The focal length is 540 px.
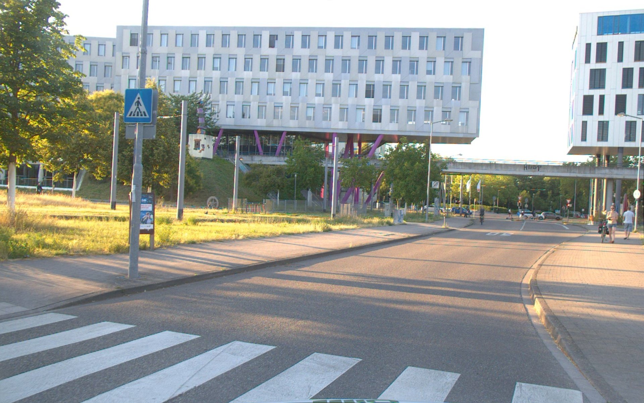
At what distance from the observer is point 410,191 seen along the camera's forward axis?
175ft

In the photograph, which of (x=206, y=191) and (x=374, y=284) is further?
(x=206, y=191)

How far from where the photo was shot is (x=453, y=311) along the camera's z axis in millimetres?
7786

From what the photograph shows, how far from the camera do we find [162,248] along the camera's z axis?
1385cm

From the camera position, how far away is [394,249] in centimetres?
1865

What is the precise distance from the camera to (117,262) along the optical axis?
11008mm

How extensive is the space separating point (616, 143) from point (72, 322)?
8097 centimetres

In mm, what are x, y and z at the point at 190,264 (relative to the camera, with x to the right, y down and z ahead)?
(-2885, 1333, 11387)

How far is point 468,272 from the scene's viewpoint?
41.7 feet

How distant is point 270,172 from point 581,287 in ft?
170

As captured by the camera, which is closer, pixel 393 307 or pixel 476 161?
pixel 393 307

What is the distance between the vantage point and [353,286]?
10.0 m

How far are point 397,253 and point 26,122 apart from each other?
12467 millimetres

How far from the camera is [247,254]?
13968 mm

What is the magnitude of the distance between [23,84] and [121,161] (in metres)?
28.7

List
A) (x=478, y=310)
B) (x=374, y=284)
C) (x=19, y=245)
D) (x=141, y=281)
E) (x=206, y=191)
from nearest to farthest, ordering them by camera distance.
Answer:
(x=478, y=310), (x=141, y=281), (x=374, y=284), (x=19, y=245), (x=206, y=191)

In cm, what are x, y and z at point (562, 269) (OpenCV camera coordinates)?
(551, 159, 1267)

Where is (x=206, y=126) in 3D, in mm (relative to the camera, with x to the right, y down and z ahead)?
(-16727, -9411, 74675)

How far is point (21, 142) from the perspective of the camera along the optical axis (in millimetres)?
16743

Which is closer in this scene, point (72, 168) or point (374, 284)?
point (374, 284)

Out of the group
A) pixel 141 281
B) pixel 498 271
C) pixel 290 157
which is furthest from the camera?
pixel 290 157

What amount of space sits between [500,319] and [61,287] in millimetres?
6512

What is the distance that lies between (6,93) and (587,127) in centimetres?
7485
